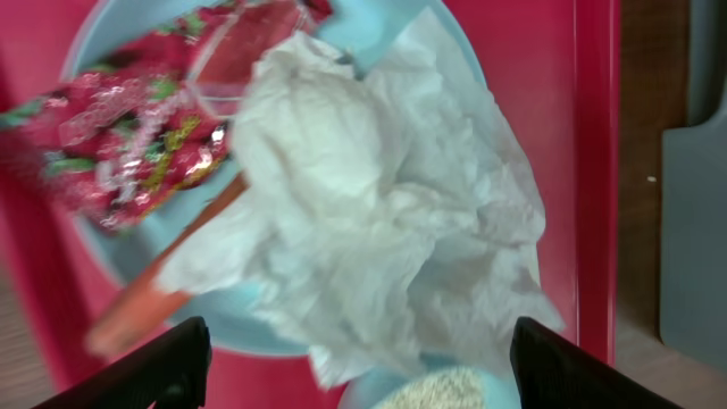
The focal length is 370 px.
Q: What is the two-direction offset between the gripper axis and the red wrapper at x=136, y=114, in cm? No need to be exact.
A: left 9; up 4
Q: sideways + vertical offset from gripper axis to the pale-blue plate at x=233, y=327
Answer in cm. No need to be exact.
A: left 6; down 5
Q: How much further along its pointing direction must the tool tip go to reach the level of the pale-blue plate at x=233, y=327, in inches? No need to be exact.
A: 2
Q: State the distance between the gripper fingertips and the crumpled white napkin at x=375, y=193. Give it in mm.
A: 60
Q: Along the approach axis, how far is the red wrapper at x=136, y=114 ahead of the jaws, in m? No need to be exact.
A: 0.07
